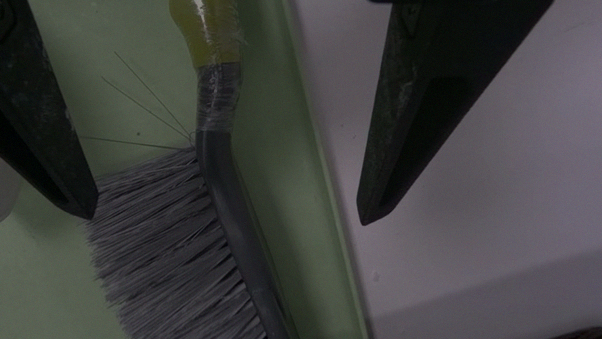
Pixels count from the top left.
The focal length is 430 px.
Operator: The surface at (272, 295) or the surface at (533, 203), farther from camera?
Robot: the surface at (533, 203)
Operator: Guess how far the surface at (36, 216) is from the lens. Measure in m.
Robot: 0.212 meters
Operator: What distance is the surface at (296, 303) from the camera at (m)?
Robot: 0.241 meters
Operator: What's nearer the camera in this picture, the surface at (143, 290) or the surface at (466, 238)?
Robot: the surface at (143, 290)
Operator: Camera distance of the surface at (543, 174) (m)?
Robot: 0.252 meters
